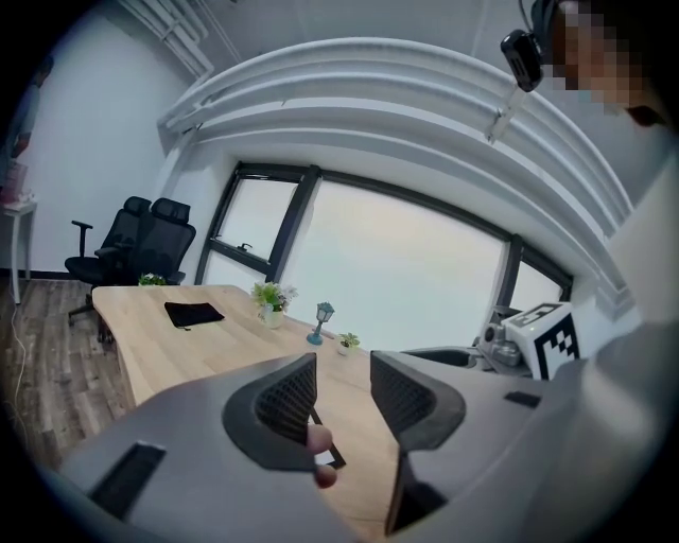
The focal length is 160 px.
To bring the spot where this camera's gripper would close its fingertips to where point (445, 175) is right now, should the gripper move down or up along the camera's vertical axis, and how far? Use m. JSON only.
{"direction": "up", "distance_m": 0.586}

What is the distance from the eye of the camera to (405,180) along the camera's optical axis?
925 mm

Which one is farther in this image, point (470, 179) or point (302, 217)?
point (302, 217)

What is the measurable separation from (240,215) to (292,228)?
68.4 centimetres

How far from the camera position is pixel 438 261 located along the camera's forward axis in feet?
3.267

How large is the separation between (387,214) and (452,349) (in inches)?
41.96

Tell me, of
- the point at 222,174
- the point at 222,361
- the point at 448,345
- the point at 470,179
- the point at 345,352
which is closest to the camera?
the point at 222,361

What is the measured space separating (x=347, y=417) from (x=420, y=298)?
2.909ft

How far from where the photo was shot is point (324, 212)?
117.3 cm

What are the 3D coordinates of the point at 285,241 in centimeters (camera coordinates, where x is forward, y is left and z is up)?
(112.0, 41.1, 22.4)

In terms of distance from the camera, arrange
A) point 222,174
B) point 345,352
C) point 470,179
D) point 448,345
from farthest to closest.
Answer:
point 222,174 > point 448,345 > point 470,179 > point 345,352

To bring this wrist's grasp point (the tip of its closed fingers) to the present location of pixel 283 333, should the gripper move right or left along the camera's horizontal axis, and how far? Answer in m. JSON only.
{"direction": "left", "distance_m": 0.255}

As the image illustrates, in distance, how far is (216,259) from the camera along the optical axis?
1.350 metres

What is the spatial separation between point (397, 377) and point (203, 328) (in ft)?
2.029

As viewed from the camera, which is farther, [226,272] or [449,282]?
[226,272]

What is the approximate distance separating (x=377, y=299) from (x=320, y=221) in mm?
711

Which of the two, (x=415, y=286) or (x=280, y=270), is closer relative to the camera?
(x=415, y=286)

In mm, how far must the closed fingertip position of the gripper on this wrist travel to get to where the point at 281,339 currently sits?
564

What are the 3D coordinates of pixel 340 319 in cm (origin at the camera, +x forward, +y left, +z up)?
(111.3, 1.4, -34.4)

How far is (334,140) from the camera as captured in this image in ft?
2.747

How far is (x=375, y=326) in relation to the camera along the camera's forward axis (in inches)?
41.84

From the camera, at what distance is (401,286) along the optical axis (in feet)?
3.405

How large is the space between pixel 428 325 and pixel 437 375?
3.696 feet

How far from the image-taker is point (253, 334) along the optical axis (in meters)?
0.527

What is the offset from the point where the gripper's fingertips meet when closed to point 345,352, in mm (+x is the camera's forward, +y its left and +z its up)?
(503, -6, -279)

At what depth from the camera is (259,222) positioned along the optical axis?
1280 mm

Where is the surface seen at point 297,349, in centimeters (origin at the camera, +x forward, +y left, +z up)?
(55.1, 16.6, -29.1)
